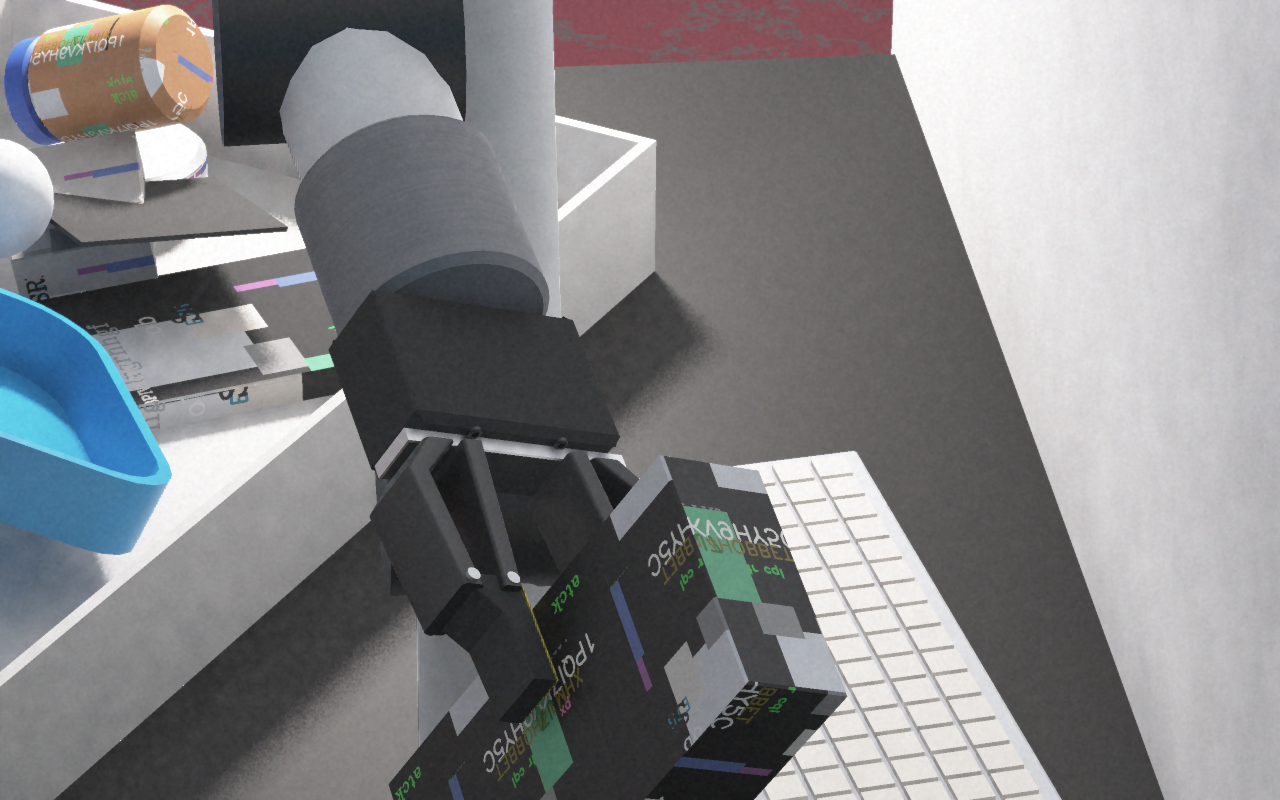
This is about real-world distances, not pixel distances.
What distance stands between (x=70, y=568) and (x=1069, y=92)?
50.4 cm

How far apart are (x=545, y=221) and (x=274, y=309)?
22.33 inches

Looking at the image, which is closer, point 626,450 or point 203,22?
point 626,450

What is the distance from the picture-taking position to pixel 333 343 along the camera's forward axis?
143.8cm

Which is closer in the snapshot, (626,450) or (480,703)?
(480,703)

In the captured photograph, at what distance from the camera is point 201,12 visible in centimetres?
415.6

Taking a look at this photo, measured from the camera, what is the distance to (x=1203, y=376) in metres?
1.76

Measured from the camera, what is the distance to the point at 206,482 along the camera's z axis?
6.820 ft

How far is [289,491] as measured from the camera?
1.98m

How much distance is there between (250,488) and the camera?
1945mm

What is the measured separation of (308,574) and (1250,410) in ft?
1.69

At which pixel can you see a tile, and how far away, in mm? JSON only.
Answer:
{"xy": [162, 214], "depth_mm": 2182}

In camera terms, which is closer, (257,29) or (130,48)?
(257,29)

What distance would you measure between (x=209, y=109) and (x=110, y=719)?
0.56 m

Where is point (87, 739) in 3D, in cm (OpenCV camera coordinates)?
(-23.5, 14.4, 187.2)

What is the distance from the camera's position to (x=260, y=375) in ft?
7.01

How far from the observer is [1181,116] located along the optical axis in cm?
177.5

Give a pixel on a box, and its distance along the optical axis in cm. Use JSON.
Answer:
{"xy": [655, 660], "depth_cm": 131.5}

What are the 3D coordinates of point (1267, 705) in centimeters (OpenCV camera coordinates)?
(23.8, 11.6, 167.3)
